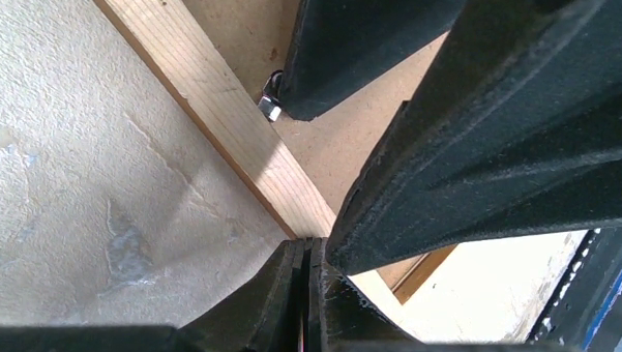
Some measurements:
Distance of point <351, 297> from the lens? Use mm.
It's roughly 92 millimeters from the lens.
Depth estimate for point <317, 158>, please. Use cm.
Point <317, 158> sits about 15.4 centimeters away.
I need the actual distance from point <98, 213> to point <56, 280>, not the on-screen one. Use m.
Roughly 0.023 meters.
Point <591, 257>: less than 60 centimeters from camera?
yes
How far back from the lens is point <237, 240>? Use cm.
Maybe 15.7 centimeters.
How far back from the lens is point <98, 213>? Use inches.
The camera is 5.2 inches from point <98, 213>.
